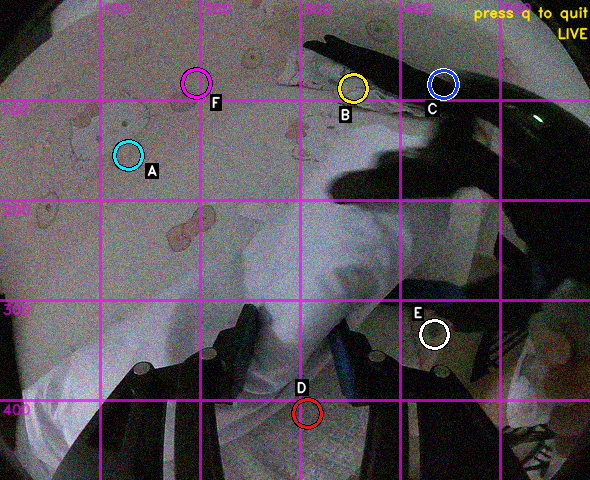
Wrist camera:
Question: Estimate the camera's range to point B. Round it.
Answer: Point B appears at a camera distance of 11 inches.

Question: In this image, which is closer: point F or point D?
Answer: Of point F and point D, the one in front from the camera's view is point D.

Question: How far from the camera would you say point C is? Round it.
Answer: Looking through the camera, point C is about 9 inches away.

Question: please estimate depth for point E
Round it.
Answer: In camera coordinates, point E has a depth of 5 inches.

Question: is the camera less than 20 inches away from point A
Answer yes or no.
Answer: yes

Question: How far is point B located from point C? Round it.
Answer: From point B to point C it is 6 inches.

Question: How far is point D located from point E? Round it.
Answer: Point D and point E sit about 4 inches from each other.

